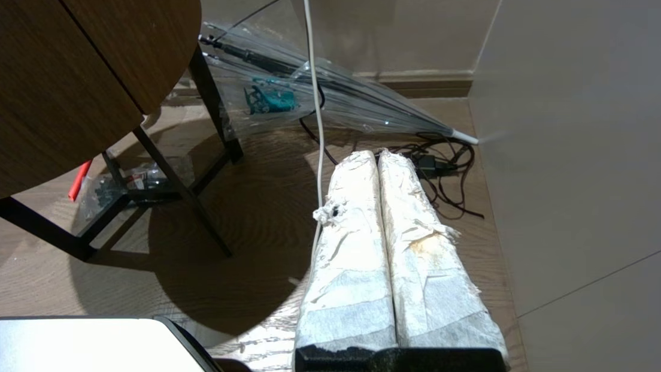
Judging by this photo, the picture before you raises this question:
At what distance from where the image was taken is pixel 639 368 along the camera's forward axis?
0.39 meters

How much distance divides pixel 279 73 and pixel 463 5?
377mm

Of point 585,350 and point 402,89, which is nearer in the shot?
point 585,350

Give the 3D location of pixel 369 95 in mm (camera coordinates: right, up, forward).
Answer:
(81, 191, 807)

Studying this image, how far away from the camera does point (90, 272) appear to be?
750 millimetres

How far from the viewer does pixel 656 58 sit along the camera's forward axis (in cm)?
34.0

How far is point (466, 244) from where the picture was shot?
70.3 cm

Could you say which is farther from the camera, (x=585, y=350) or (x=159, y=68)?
(x=585, y=350)

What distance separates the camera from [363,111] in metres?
0.82

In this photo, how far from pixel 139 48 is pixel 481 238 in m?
0.62

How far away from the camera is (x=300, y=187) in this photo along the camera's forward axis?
0.85 m

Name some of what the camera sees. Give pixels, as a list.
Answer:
- folded clear umbrella (357, 104)

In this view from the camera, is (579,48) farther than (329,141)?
No

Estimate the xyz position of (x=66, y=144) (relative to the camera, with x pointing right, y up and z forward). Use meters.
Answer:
(-0.227, 0.035, 0.332)

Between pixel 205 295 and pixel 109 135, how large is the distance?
442mm

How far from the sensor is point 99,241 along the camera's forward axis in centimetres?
79.1

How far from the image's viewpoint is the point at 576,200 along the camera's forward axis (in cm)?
47.2

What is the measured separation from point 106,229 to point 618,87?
89.4 centimetres
